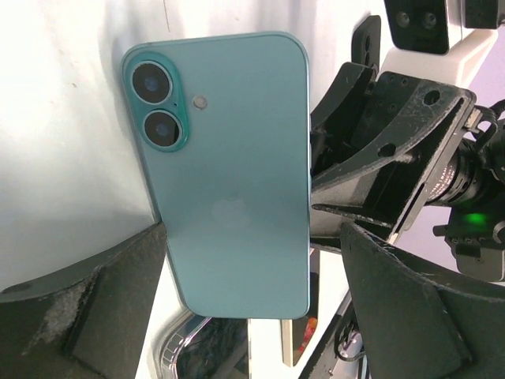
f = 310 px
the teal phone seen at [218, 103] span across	2.8 inches.
